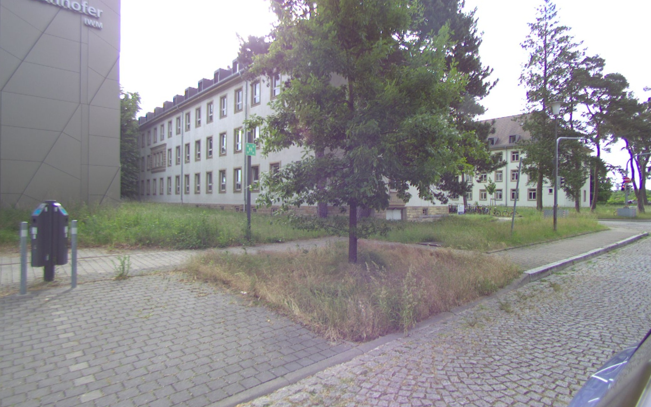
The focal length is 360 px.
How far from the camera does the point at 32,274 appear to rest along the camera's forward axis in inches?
254

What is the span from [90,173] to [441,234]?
14181mm

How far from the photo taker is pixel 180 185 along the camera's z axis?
137 ft

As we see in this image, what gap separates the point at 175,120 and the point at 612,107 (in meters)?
49.5

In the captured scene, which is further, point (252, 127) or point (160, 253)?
point (160, 253)

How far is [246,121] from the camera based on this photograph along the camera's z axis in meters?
7.37

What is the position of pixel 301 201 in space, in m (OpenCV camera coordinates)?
(-0.62, -0.04, 8.89)

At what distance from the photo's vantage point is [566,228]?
16337 millimetres

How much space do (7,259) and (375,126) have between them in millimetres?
8434

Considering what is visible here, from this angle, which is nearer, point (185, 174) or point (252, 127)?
point (252, 127)

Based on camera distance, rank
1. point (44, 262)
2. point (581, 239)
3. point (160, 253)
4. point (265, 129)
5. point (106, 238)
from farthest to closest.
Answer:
point (581, 239) → point (106, 238) → point (160, 253) → point (265, 129) → point (44, 262)

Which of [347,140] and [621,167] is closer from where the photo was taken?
[347,140]

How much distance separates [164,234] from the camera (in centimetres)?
1061

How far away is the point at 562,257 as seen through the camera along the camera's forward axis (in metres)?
9.29

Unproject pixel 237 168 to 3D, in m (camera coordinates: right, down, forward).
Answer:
(-7.93, -3.00, 31.87)

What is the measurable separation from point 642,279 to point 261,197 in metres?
7.72

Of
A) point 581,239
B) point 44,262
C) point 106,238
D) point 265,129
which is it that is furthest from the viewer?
point 581,239

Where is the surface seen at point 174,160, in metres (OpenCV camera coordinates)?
(-18.38, -5.09, 42.96)

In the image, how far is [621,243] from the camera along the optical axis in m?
13.5

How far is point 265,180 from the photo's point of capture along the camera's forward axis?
22.2 feet

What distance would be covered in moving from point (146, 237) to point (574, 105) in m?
46.4

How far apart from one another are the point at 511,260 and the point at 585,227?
12859mm

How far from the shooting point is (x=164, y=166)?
1794 inches
